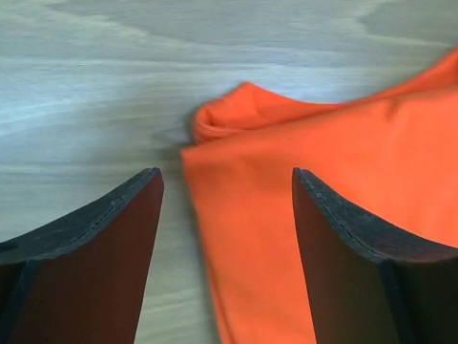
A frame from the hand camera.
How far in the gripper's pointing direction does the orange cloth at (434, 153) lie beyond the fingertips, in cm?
6.1 cm
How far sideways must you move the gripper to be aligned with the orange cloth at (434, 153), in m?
right: 0.132 m
